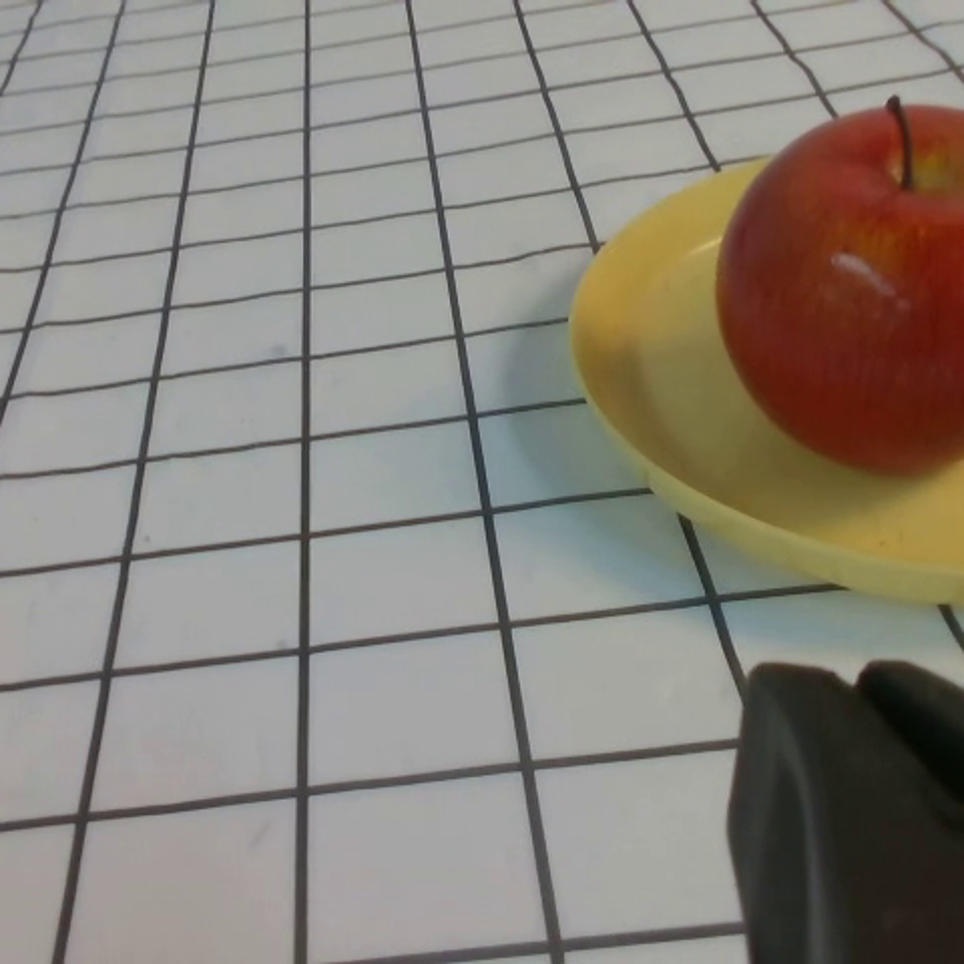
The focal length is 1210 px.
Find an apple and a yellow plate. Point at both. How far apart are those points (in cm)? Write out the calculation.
Apple: pixel (880, 282), depth ≈ 25.3 cm
Yellow plate: pixel (679, 422), depth ≈ 32.9 cm
Difference in the image plane ≈ 3.3 cm
Depth difference = 32.9 - 25.3 = 7.6 cm
Total distance = sqrt(difference in the image plane^2 + depth difference^2) = sqrt(3.3^2 + 7.6^2) = 8.3 cm
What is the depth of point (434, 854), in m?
0.250
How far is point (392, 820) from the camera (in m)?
0.258
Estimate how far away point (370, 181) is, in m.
0.460
